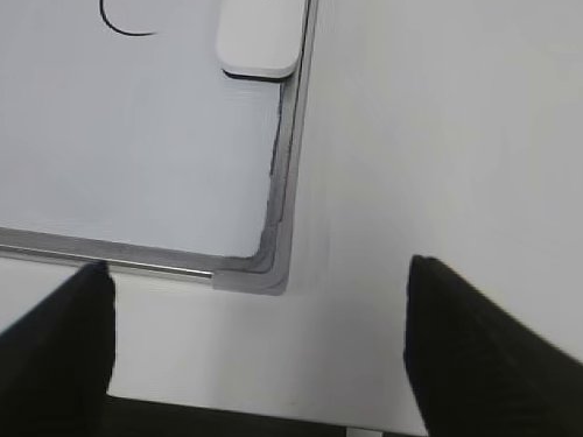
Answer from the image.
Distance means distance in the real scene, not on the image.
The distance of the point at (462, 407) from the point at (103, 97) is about 0.375m.
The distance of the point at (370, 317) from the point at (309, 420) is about 0.071m.
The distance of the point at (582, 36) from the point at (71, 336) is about 0.480m.
